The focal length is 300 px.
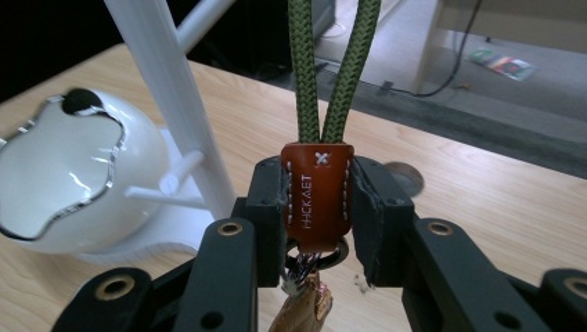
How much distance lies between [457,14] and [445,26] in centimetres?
6.2

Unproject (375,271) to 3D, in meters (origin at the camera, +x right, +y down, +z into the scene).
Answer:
(0.021, 0.027, 0.076)

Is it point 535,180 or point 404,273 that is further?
point 535,180

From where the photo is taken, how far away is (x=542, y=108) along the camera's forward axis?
1369 mm

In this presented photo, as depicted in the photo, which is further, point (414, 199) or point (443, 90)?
point (443, 90)

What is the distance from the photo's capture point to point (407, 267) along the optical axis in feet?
0.238

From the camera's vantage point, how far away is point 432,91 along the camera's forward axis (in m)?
1.488

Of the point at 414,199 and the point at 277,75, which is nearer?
the point at 414,199

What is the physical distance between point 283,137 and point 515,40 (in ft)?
3.988

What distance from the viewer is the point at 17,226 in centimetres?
22.5

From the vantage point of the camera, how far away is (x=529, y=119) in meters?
1.327

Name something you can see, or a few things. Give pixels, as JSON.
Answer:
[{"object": "green cord keychain", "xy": [317, 192]}]

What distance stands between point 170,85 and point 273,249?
0.090m

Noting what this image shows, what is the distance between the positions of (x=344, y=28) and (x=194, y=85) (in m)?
1.998

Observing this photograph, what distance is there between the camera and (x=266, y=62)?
1.490 m

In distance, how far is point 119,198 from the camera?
0.211 meters

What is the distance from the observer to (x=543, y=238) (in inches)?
10.16

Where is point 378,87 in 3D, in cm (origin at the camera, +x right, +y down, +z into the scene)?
(43.8, -39.8, 153.6)
